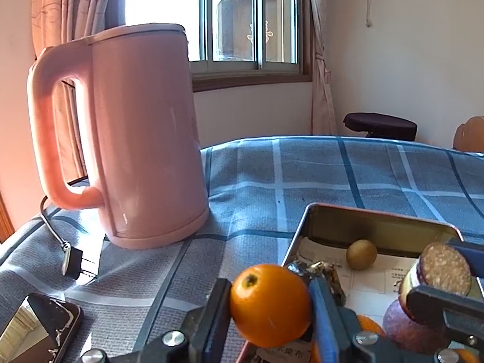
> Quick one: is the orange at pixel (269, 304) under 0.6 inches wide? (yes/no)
no
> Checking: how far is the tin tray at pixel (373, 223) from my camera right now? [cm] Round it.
approx. 24 centimeters
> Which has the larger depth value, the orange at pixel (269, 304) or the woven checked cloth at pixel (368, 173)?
the woven checked cloth
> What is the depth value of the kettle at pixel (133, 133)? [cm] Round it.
approx. 23 centimeters
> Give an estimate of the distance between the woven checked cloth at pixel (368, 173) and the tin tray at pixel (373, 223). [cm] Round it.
approx. 16 centimeters
